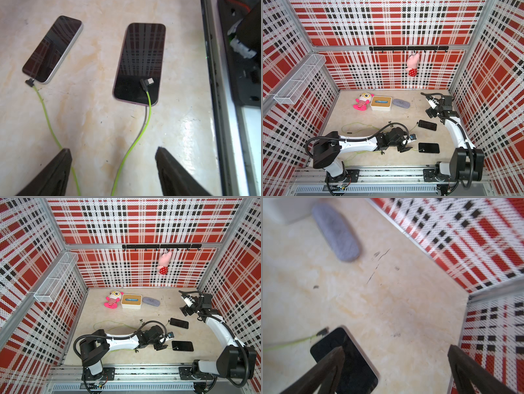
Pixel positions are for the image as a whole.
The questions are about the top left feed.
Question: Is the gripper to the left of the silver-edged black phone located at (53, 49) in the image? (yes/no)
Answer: no

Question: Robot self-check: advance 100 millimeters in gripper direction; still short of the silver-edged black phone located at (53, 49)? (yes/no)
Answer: yes

